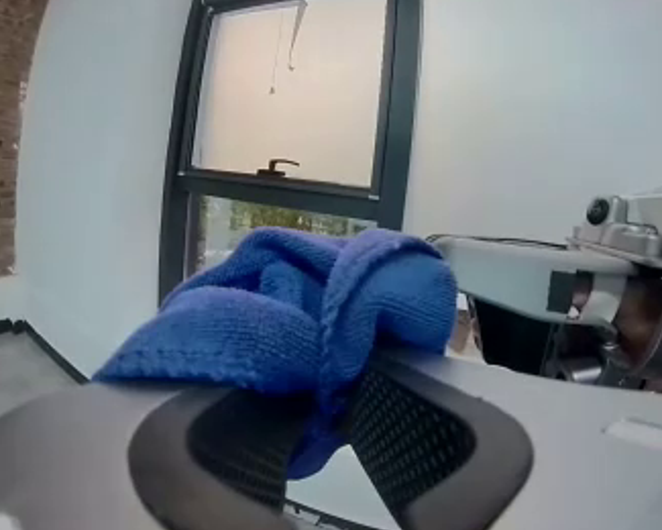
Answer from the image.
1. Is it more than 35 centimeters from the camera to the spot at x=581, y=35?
yes
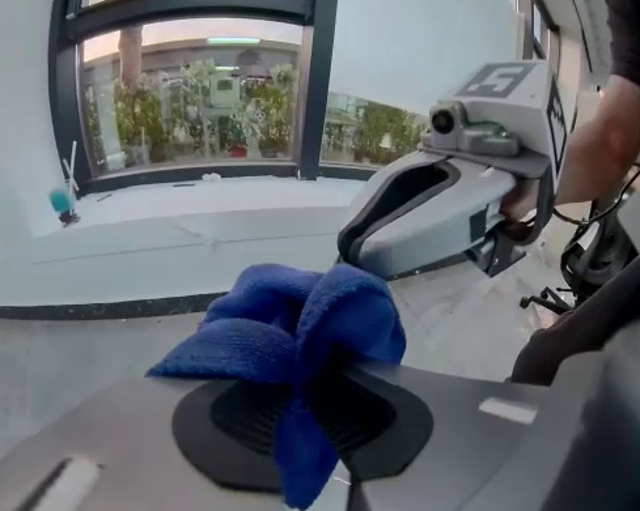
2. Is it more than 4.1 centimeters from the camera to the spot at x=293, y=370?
yes
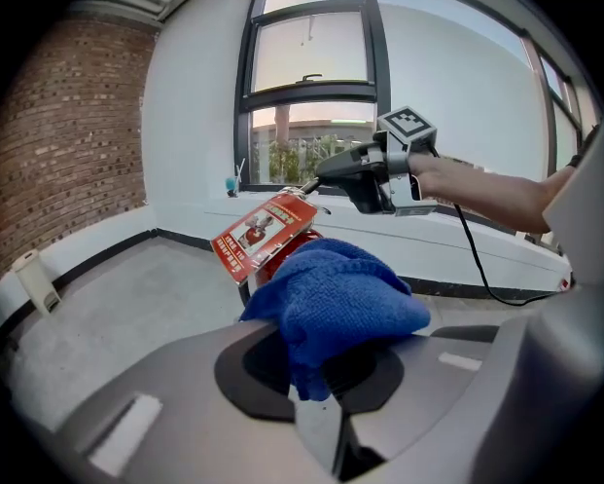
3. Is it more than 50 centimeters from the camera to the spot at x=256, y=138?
yes
